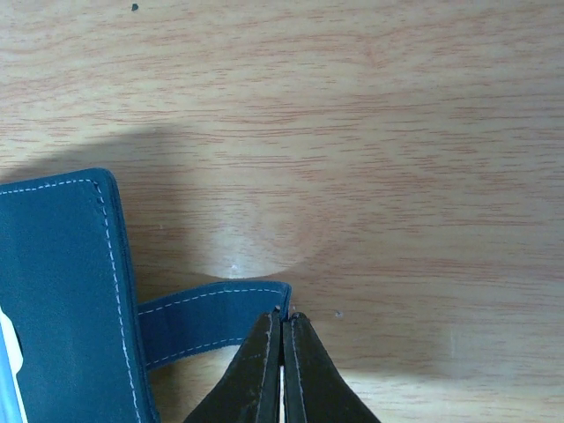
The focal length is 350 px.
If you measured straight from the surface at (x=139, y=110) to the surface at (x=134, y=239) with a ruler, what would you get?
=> 0.043 m
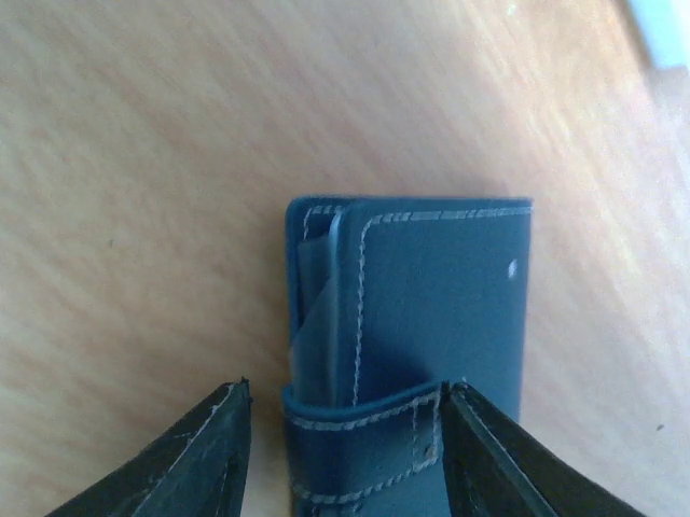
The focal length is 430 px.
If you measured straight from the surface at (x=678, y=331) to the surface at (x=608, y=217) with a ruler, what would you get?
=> 0.104 m
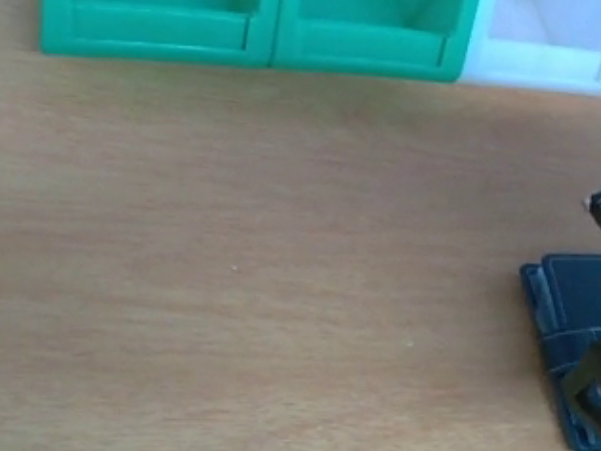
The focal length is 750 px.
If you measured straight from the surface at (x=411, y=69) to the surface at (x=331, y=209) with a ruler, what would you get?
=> 0.096 m
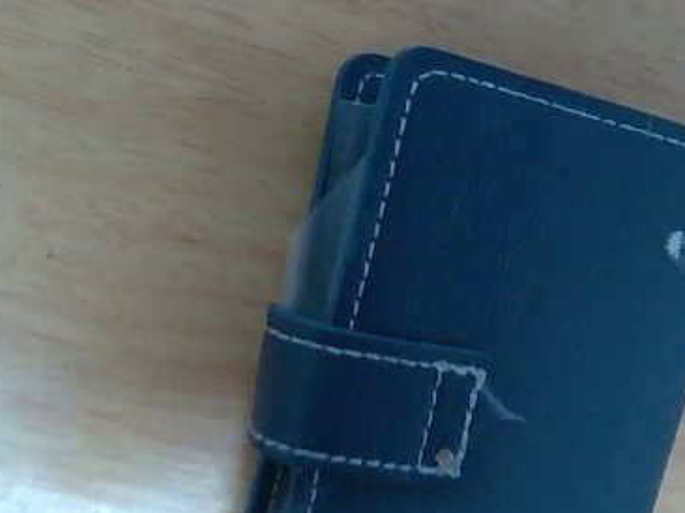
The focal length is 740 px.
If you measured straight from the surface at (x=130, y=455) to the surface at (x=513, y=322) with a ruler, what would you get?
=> 0.069 m
